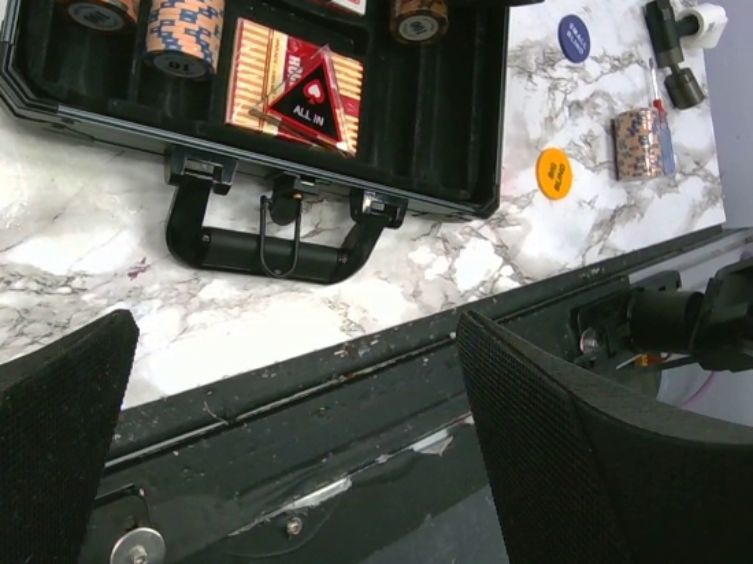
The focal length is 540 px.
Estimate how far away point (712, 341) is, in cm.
45.7
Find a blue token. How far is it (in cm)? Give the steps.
Location: (575, 41)
Edges: (575, 15), (575, 62)
Size in pixels = 62 - 15 = 47 px
Actual size ~ 4.9 cm
Distance = focal length * actual size / size in pixels = 540 * 4.9 / 47 = 56.3 cm
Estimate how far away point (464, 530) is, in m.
0.43
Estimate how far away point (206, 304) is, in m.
0.33
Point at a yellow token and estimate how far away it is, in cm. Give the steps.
Location: (553, 166)
Edges: (554, 148), (554, 199)
Size in pixels = 199 - 148 = 51 px
Actual size ~ 4.9 cm
Distance = focal length * actual size / size in pixels = 540 * 4.9 / 51 = 51.9 cm
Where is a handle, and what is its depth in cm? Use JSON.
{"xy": [212, 248], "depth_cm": 30.9}
